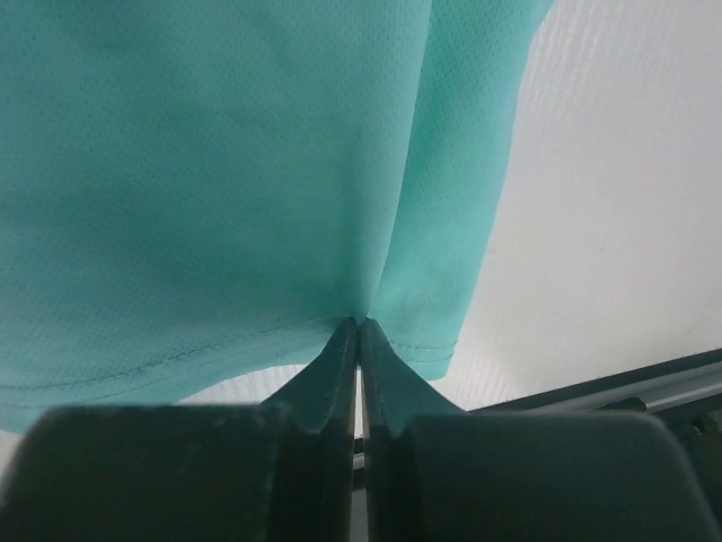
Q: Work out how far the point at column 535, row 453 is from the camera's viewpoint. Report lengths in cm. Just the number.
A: 3.1
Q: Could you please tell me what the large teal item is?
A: It is a piece of soft fabric with a stitched hem.
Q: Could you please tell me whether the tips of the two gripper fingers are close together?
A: Yes, the tips of the two gripper fingers are close together.
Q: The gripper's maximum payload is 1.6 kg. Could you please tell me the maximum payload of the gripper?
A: The gripper's maximum payload is 1.6 kg.
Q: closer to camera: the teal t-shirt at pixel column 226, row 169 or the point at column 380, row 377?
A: point at column 380, row 377
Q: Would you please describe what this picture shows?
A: A dark two-fingered gripper is positioned over a folded teal cloth lying on a pale surface, with a dark rail along the surface's edge.
